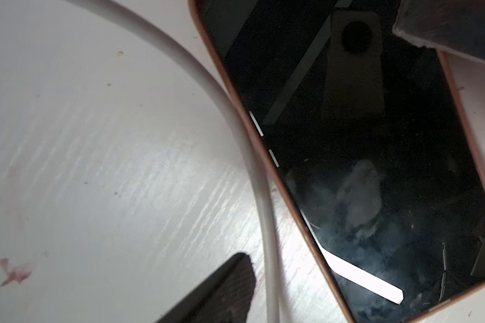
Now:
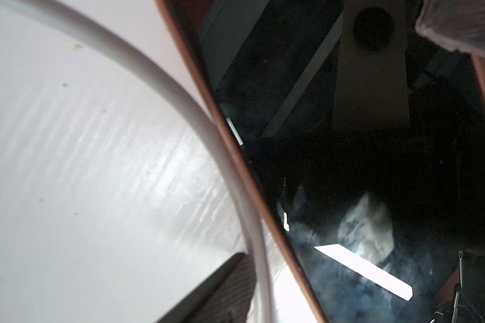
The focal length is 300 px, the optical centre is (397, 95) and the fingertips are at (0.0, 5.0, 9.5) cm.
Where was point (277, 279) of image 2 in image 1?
[286, 243]
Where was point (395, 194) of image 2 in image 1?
[381, 163]
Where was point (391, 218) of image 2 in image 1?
[379, 182]
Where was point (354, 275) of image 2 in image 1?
[351, 231]
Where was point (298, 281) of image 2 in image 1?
[305, 238]
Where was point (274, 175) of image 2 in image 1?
[282, 150]
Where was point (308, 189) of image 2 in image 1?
[311, 163]
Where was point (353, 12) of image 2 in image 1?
[340, 25]
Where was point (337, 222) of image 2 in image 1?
[336, 187]
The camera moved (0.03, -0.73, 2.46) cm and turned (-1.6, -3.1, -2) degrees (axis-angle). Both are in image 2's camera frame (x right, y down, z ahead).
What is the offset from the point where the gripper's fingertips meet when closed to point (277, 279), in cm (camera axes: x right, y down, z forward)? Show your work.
Same point in image 1: (286, 243)
Lens distortion: small
Without the rotation = (286, 243) rotated by (1.6, 3.1, 2) degrees = (301, 227)
Parallax in y = 227 − 279 = -52 px
Pixels from centre = 227 − 95 = 132 px
Depth = (focal length × move down − pixels from centre × move ahead) / parallax = (300 × (-0.73) − 132 × 2.46) / (-52) = (-219 − 324.72) / (-52) = -543.72 / (-52) = 10.5 cm
Right of the camera ≈ -4.2 cm
Down from the camera ≈ 6.1 cm
Offset = (right, down, depth) − fingertips = (-4.2, 6.1, 10.5) − (0.0, 5.0, 9.5) = (-4.2, 1.1, 1.0) cm
Would the fingertips close on that exact spot? maybe
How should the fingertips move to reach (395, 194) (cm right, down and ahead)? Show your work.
Same point in image 1: (381, 163)
Lens distortion: small
Without the rotation = (381, 163) rotated by (1.6, 3.1, 2) degrees = (395, 154)
Parallax in y = 154 − 194 = -40 px
Pixels from centre = 154 − 95 = 59 px
Depth = (focal length × move down − pixels from centre × move ahead) / parallax = (300 × (-0.73) − 59 × 2.46) / (-40) = (-219 − 145.14) / (-40) = -364.14 / (-40) = 9.1 cm
Right of the camera ≈ -0.1 cm
Down from the camera ≈ 2.8 cm
Offset = (right, down, depth) − fingertips = (-0.1, 2.8, 9.1) − (0.0, 5.0, 9.5) = (-0.1, -2.2, -0.4) cm
Would the fingertips close on that exact spot? no
